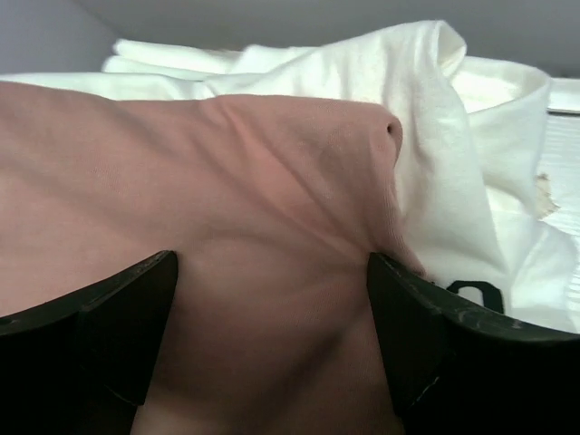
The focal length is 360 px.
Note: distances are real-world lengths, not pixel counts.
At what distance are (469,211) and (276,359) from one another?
88 mm

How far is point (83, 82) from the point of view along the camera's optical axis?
19.8 cm

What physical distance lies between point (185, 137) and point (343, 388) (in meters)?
0.125

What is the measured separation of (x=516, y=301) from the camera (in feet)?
0.453

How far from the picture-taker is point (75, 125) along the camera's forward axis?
0.175 metres

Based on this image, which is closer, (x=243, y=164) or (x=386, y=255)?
(x=386, y=255)

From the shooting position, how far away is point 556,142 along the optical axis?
19.3 cm

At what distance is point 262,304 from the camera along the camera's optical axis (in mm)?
138

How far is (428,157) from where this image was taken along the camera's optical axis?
0.422 feet

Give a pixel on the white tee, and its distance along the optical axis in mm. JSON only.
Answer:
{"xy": [435, 136], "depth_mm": 128}

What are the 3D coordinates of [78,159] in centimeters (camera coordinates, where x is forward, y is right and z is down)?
(16.9, -9.8, -2.9)

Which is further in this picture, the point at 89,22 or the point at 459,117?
the point at 89,22

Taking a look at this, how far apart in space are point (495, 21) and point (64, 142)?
0.224 meters

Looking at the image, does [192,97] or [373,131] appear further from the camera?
[192,97]

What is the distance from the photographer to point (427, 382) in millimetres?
88

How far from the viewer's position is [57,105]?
0.595 ft

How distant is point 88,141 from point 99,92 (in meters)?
0.042

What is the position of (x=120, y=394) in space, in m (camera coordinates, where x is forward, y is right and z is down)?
(0.101, -0.047, 0.050)

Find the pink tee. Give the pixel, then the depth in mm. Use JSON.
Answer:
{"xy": [227, 200], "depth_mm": 151}
